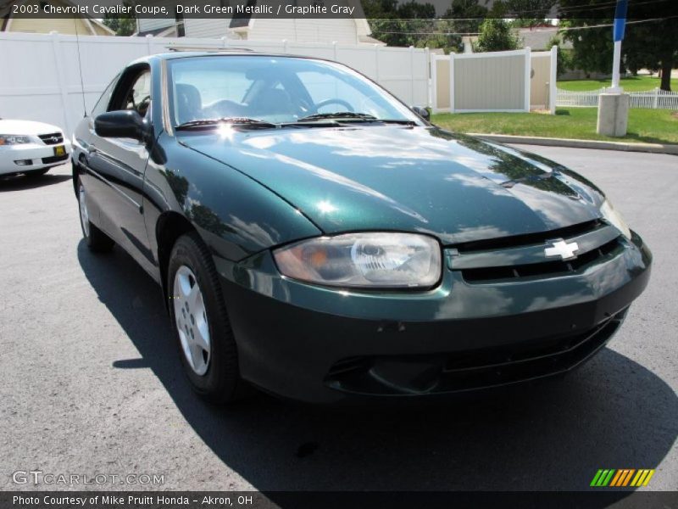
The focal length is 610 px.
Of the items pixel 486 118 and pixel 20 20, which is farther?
pixel 20 20

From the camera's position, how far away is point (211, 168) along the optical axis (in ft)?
8.26

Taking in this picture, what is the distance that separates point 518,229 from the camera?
6.94 ft

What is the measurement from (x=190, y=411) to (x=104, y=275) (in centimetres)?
232

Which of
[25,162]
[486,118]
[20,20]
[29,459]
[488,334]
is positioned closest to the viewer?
[488,334]

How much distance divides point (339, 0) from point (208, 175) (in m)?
32.3

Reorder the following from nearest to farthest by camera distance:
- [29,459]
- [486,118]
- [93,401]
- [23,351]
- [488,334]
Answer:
[488,334] < [29,459] < [93,401] < [23,351] < [486,118]

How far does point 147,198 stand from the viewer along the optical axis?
2.99 metres

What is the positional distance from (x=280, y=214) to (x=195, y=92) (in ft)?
4.95

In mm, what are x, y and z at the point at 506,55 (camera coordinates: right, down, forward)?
(5632, -6687, 20500)

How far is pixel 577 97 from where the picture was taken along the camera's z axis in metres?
26.0

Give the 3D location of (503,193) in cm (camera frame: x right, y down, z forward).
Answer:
(63, -23, 233)

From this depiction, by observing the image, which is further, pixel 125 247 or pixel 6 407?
pixel 125 247

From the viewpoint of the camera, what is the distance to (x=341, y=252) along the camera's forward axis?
198cm

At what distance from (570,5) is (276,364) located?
1602 inches

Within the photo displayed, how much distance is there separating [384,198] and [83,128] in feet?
11.1

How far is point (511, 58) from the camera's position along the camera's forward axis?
66.9 feet

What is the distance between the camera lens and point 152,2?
36.9m

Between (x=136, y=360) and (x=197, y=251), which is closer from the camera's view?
(x=197, y=251)

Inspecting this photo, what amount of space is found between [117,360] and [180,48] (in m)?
2.38

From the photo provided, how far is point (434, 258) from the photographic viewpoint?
1.99 meters

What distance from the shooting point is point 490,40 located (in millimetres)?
35875

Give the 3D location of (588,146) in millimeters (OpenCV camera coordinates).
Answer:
(5303, -2296, 12945)
